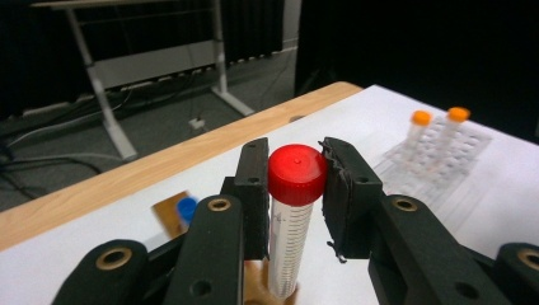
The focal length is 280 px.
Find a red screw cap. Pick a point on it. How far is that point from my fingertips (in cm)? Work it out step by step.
Where the fingertips would meet: pixel (293, 171), depth: about 11.4 cm
Red screw cap: pixel (296, 163), depth: about 9.2 cm
Ahead = object depth - fingertip depth = 9.2 - 11.4 = -2.2 cm
Right of the fingertips: about -0.1 cm
Down from the fingertips: about -0.4 cm
Total distance = sqrt(ahead^2 + right^2 + down^2) = sqrt((-2.2)^2 + (-0.1)^2 + (-0.4)^2) = 2.2 cm
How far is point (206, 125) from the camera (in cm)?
168.9
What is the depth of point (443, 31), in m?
0.937
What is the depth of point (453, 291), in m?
0.046
